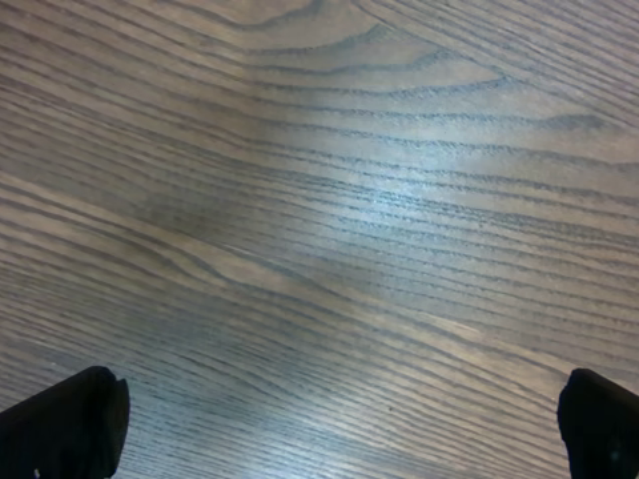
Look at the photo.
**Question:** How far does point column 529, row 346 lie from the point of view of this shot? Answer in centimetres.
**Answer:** 21.7 centimetres

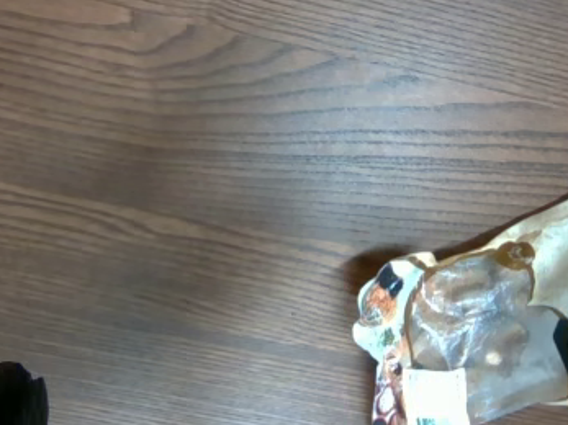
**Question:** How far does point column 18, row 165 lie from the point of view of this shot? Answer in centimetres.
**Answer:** 33.6 centimetres

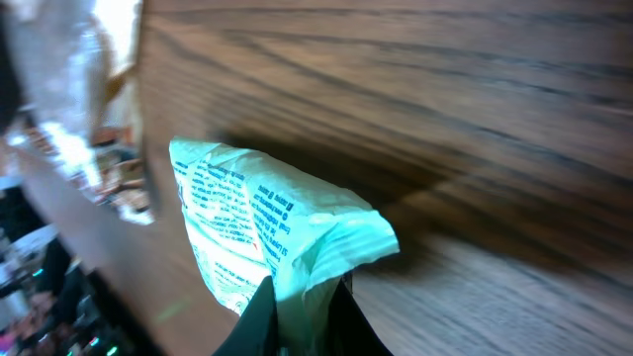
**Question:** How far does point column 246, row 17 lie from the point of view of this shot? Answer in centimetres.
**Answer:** 11.9 centimetres

